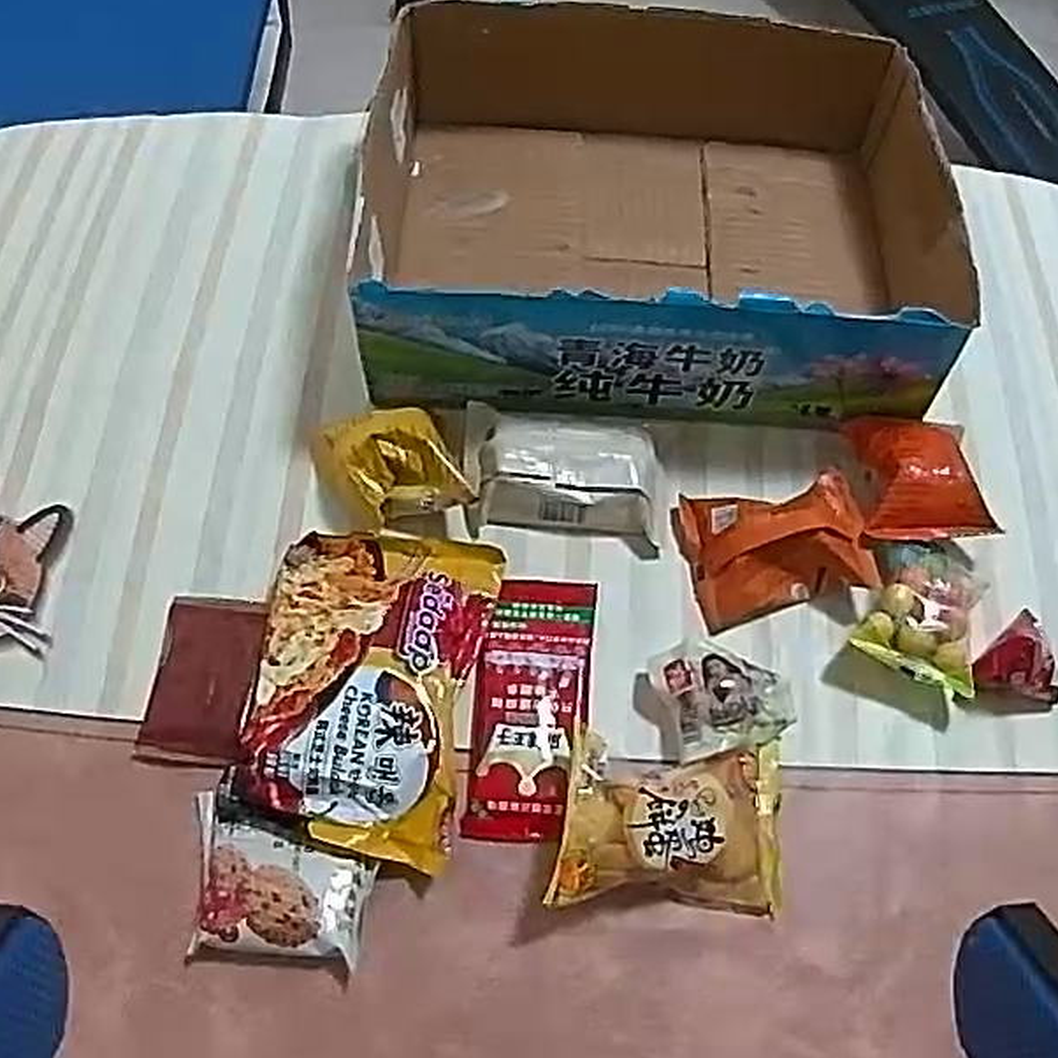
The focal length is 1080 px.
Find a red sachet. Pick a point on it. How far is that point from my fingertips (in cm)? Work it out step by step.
Where the fingertips would meet: pixel (507, 870), depth ≈ 13.1 cm
Red sachet: pixel (533, 710), depth ≈ 56.4 cm
Forward = object depth − fingertip depth = 56.4 − 13.1 = 43.3 cm
Right of the fingertips ≈ 1.3 cm
Down from the fingertips ≈ 2.9 cm
Straight-line distance = √(forward² + right² + down²) = √(43.3² + 1.3² + 2.9²) = 43.4 cm
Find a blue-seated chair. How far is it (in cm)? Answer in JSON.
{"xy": [78, 32], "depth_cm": 104.8}
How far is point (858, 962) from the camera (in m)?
0.514
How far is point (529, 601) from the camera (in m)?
0.591
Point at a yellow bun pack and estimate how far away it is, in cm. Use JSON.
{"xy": [668, 828], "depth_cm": 50.6}
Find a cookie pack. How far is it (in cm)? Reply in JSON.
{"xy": [273, 897], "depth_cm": 50.4}
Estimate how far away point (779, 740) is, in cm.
56.0
